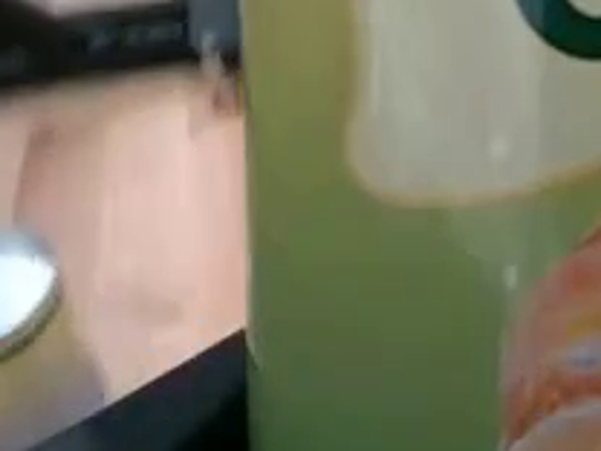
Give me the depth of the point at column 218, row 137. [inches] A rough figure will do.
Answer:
About 22 inches
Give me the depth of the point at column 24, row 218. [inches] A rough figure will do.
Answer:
About 21 inches
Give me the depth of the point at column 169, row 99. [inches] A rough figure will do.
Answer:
About 24 inches
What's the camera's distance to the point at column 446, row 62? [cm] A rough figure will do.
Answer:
About 6 centimetres
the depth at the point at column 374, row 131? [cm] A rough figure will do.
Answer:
About 6 centimetres
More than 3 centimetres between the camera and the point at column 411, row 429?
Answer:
Yes
